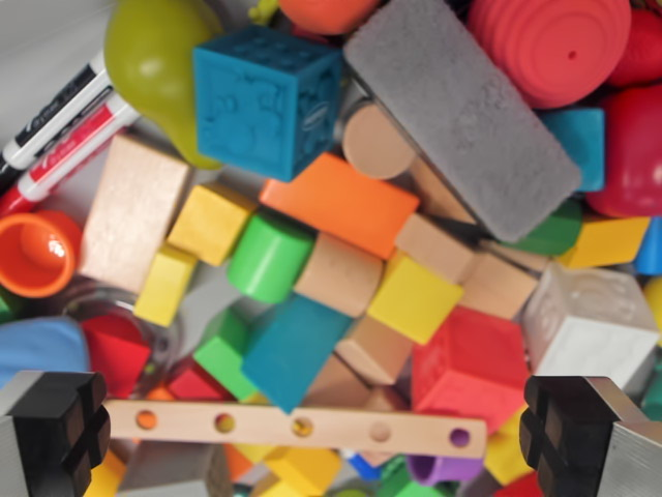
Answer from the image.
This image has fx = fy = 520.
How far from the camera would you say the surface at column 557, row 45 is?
24.5 cm

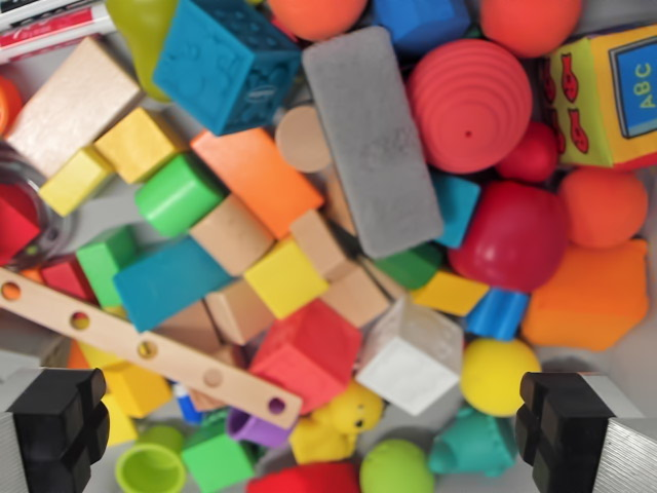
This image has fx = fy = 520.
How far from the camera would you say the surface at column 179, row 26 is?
29.1 cm

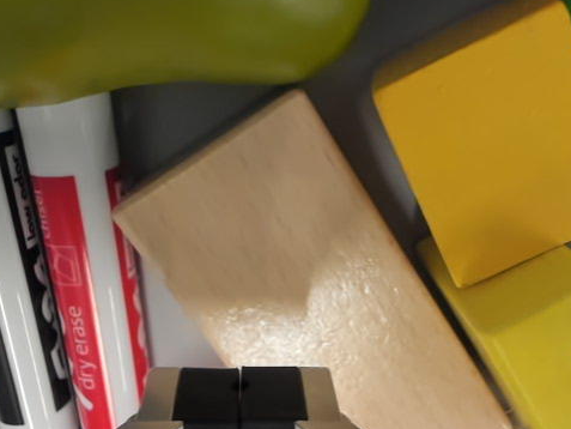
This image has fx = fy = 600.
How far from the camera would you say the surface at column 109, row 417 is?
13.6 cm

